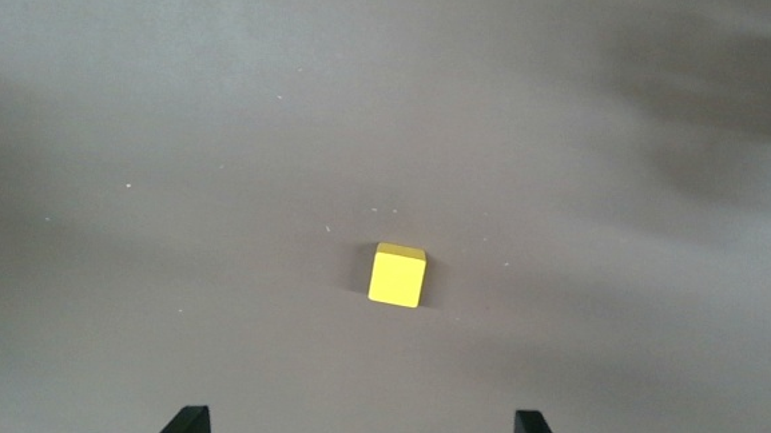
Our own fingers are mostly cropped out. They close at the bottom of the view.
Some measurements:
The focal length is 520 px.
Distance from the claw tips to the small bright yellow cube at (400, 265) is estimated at 340mm.
